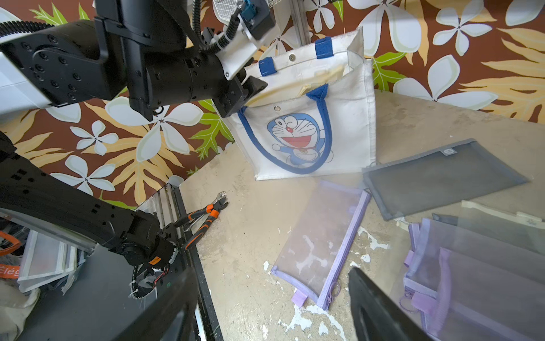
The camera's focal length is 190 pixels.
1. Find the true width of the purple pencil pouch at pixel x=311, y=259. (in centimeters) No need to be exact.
I'd estimate 12 centimeters.
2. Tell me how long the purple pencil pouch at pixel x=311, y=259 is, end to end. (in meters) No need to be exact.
Approximately 0.24 meters.
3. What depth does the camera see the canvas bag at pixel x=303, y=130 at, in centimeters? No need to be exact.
Somewhere near 40 centimeters.
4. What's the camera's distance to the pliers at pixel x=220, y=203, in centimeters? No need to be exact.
That's 55 centimeters.
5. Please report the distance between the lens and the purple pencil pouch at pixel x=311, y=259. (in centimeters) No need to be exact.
37 centimeters or so.
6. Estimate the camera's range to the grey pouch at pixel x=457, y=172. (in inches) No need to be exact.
Around 14 inches.
